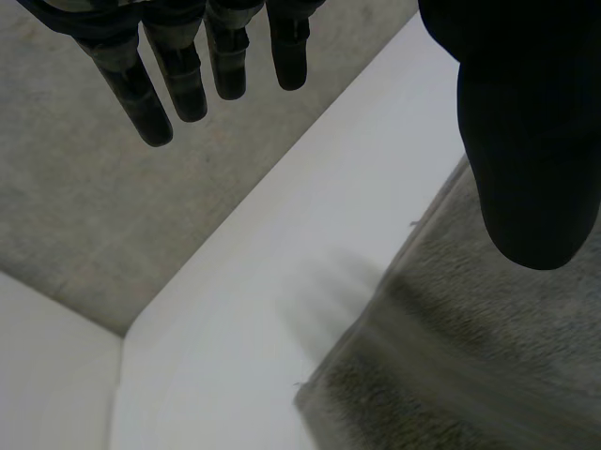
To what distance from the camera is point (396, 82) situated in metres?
0.565

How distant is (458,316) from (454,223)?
0.086 m

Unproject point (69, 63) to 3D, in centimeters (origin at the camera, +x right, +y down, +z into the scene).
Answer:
(-35.3, -25.1, 55.5)

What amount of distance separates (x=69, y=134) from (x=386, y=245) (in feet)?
1.747

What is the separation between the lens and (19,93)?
21.33 inches

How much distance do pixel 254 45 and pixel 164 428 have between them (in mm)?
602

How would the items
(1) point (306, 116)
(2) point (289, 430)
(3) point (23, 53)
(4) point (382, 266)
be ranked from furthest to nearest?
(1) point (306, 116) → (3) point (23, 53) → (4) point (382, 266) → (2) point (289, 430)

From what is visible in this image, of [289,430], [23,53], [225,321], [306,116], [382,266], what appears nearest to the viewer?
[289,430]

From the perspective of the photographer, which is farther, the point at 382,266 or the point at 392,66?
the point at 392,66

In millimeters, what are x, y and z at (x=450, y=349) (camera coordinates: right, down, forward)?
(93, 76, 230)

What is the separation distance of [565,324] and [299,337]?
0.674 feet

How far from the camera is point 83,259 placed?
25.03 inches

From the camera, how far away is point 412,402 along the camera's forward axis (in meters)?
0.224

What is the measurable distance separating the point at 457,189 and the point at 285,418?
0.237 m

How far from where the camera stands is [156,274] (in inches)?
27.22

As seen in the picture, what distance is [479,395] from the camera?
202 millimetres

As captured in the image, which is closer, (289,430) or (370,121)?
(289,430)

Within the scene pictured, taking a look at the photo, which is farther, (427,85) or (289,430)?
(427,85)

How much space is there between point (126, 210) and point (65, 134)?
0.150m

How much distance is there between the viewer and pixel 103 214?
0.629m

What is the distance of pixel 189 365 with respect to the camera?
43.7 centimetres

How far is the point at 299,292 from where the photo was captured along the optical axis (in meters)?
0.380

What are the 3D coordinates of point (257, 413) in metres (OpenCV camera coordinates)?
(-0.037, 0.156, 0.308)
